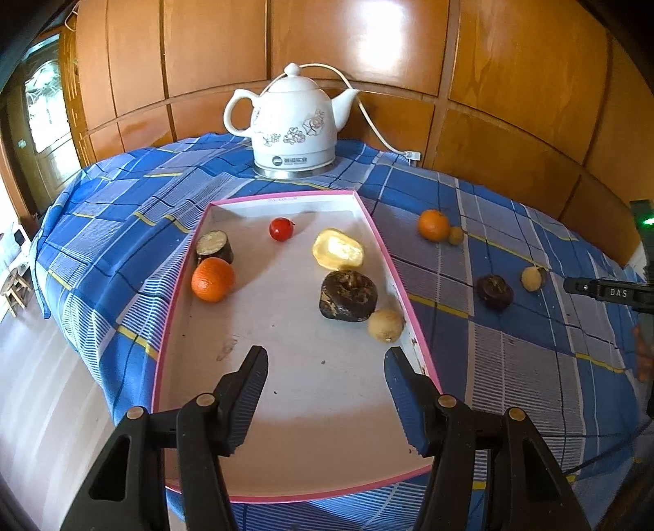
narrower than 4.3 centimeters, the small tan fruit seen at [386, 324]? Yep
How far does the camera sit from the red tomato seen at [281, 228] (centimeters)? Approx. 26.0 centimeters
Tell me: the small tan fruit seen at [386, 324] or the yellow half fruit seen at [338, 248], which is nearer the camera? The small tan fruit
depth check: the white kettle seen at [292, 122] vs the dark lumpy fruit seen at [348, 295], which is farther The white kettle
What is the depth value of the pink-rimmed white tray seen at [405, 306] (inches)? Approx. 7.4 inches
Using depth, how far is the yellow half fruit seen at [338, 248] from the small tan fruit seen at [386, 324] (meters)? Approx. 0.083 meters
